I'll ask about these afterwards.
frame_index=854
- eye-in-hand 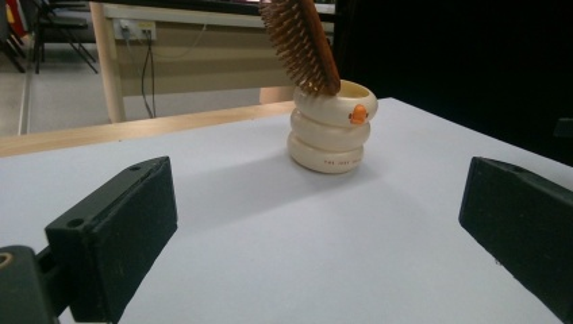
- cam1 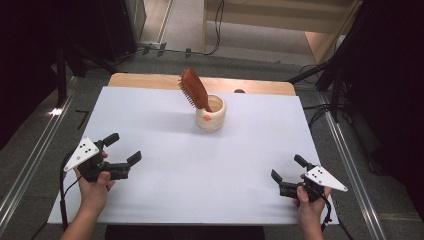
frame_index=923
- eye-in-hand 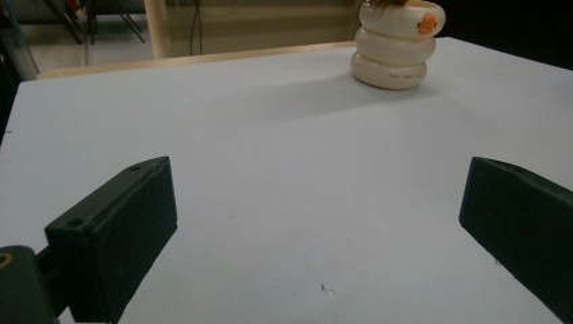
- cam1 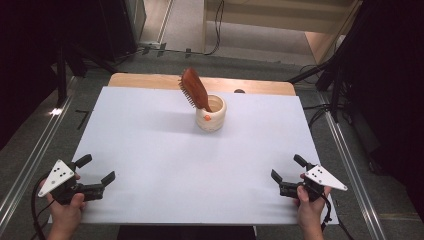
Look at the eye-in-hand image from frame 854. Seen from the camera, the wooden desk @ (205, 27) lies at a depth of 1472 millimetres.
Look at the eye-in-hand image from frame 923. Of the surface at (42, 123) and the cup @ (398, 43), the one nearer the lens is the surface at (42, 123).
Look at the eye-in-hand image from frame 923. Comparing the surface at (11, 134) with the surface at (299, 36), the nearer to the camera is the surface at (11, 134).
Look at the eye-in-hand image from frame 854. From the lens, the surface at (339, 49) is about 1504 millimetres away.
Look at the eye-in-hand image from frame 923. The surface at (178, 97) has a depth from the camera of 325 millimetres.
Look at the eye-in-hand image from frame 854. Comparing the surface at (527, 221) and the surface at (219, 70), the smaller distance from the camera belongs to the surface at (527, 221).
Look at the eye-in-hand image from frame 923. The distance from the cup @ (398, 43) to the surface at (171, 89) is 273 millimetres.
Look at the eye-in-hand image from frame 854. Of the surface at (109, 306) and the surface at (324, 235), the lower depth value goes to the surface at (109, 306).
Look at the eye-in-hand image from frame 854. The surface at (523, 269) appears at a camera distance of 75 millimetres.
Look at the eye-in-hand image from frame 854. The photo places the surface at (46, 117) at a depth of 1884 millimetres.
